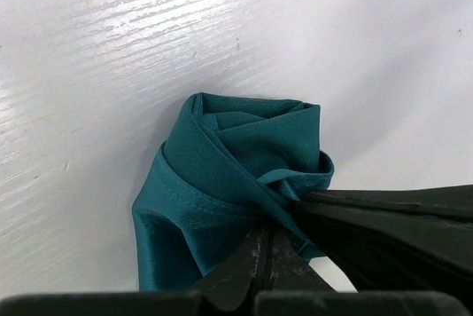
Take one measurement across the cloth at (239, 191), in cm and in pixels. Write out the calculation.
Physical size ~ 6.7 cm
Edges: (141, 191), (306, 191)
Apparent size = 306 - 141 = 165 px
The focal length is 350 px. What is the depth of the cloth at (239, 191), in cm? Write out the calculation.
Depth = focal length * physical size / apparent size = 350 * 6.7 / 165 = 14.2 cm
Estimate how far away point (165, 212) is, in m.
0.14
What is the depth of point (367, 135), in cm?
21.3
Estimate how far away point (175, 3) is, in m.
0.14
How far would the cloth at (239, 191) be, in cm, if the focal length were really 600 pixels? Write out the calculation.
Depth = focal length * physical size / apparent size = 600 * 6.7 / 165 = 24.4 cm
